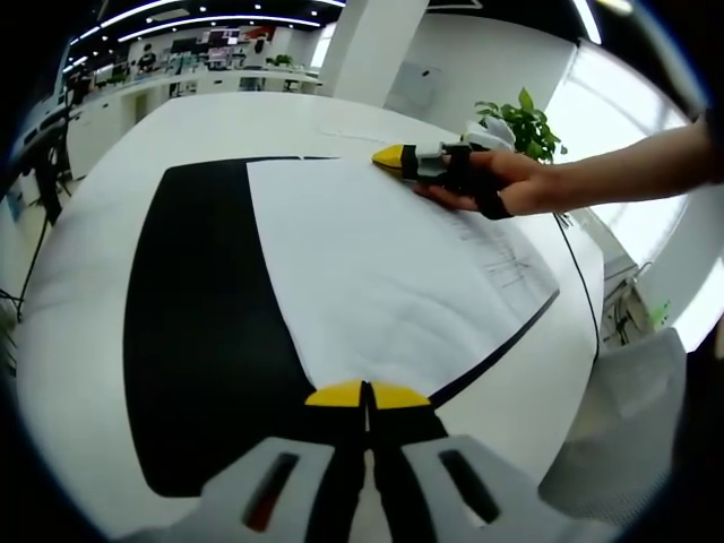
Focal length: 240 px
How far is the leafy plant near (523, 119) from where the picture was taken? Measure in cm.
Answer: That's 61.2 centimeters.
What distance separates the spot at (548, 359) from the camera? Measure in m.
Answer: About 0.182 meters from the camera.
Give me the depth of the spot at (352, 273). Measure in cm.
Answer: It's roughly 17.4 centimeters from the lens.
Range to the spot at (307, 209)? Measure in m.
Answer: I'd say 0.212 meters.
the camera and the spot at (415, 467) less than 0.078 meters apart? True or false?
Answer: true
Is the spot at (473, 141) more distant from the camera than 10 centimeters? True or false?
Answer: true
